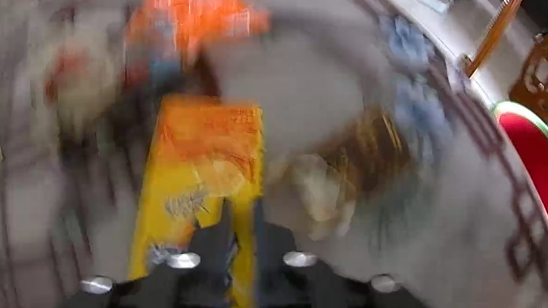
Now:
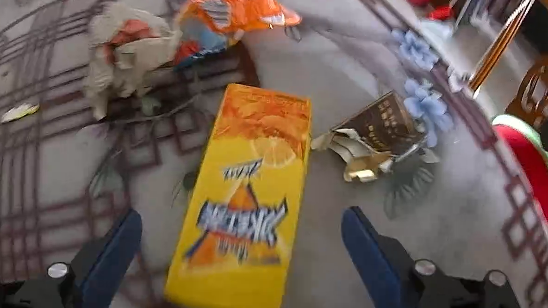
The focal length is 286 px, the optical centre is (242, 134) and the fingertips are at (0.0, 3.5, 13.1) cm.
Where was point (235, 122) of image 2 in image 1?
[175, 147]
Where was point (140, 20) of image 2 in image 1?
[81, 45]
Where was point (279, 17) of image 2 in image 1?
[244, 20]
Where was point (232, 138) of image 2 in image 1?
[172, 166]
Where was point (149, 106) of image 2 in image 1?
[102, 134]
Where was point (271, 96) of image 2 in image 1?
[213, 111]
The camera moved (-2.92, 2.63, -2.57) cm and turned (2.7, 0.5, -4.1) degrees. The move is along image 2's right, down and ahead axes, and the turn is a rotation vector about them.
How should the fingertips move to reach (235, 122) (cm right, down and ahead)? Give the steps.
Match in image 1: (175, 147)
Lens distortion: small
Corrected for the turn = (175, 147) rotated by (-2.7, -0.5, 4.1) degrees = (171, 156)
Disparity in x = 171 - 235 = -64 px
Pixels from centre = 171 - 242 = -71 px
Depth = (focal length × move right - pixels from centre × move ahead) / disparity = (286 × (-2.92) - (-71) × (-2.57)) / (-64) = (-835.12 - 182.47) / (-64) = -1017.59 / (-64) = 15.9 cm
Right of the camera = (x - centre x) × depth / focal length = (235 - 242) × 15.9 / 286 = -0.4 cm
Down from the camera = (y - centre y) × depth / focal length = (122 - 134) × 15.9 / 286 = -0.7 cm
Offset = (right, down, depth) - fingertips = (-0.4, -0.7, 15.9) - (0.0, 3.5, 13.1) = (-0.4, -4.2, 2.8) cm
Is that point where the fingertips would close? no
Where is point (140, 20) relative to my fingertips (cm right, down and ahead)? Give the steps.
Match in image 1: (81, 45)
Lens distortion: too large to triangulate
Depth by eye ≈ 18.1 cm
Right of the camera ≈ -7.3 cm
Down from the camera ≈ -8.0 cm
Offset = (right, down, depth) - fingertips = (-7.3, -8.0, 18.1) - (0.0, 3.5, 13.1) = (-7.3, -11.5, 5.0) cm
Is that point where the fingertips would close? no
